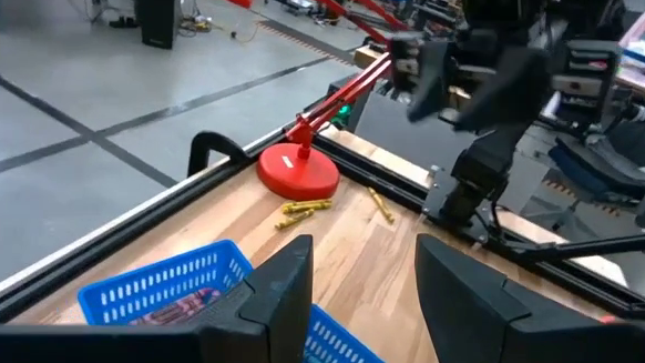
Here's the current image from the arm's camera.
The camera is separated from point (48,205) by 154cm.
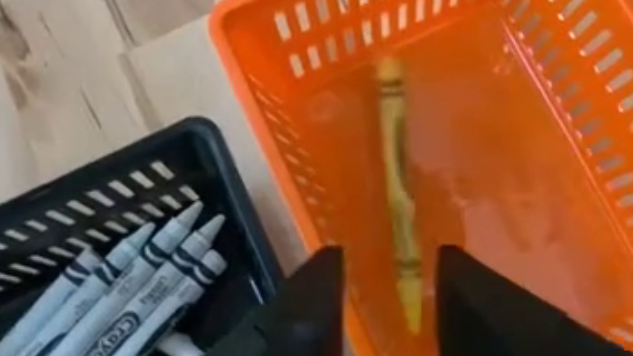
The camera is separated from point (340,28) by 20cm.
